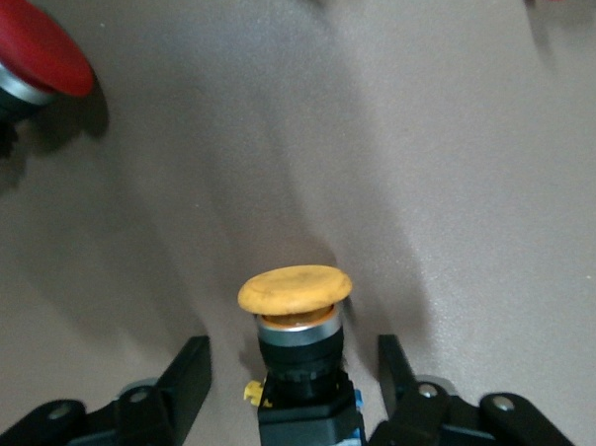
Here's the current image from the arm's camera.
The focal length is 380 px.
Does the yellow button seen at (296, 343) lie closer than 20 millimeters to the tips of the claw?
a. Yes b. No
b
